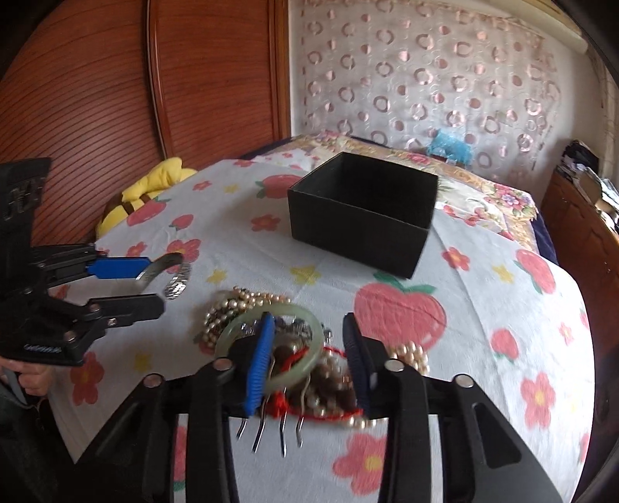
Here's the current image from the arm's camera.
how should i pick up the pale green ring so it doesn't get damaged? gently, without squeezing hard
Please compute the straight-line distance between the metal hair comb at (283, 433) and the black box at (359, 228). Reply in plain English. Straight line: 163 millimetres.
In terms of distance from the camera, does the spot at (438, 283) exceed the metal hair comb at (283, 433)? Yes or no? yes
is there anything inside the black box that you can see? no, it looks empty from here.
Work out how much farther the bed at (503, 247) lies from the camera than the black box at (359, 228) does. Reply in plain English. The gap is 38 millimetres.
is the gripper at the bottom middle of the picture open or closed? open
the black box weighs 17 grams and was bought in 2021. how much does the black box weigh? 17 grams
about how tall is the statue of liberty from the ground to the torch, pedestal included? it's about 93 meters tall, or roughly 305 feet.
